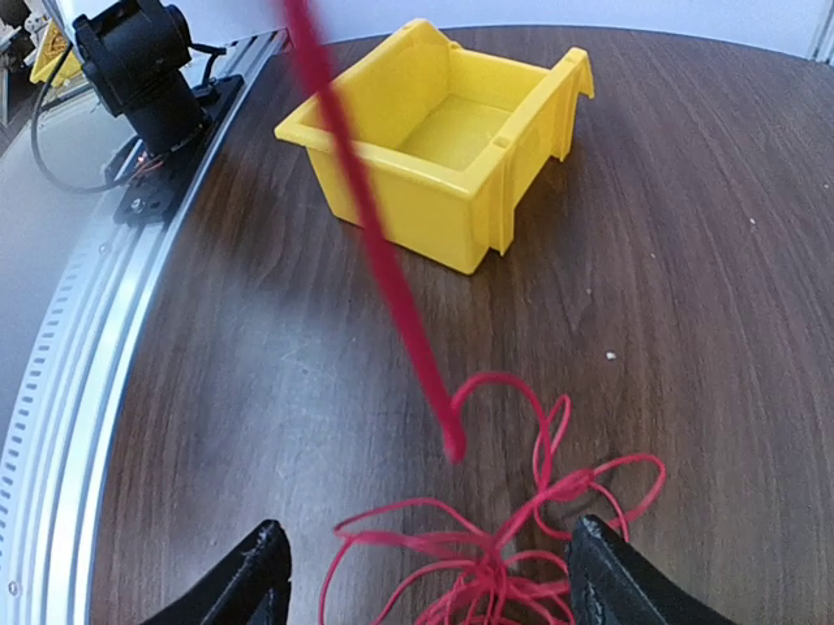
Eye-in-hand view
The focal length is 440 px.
<question>How should I move, left or right, to get my gripper in line with the yellow bin located at (456,126)?</question>
<answer>right</answer>
<question>What is the vertical displacement of the yellow bin located at (456,126) from the gripper axis in the gripper's own frame? A rough figure will do.</question>
<answer>up: 9cm</answer>
<question>The yellow bin located at (456,126): how far in front of the fingers, along the direction the hand points? A rough figure will do.</question>
<answer>approx. 26cm</answer>
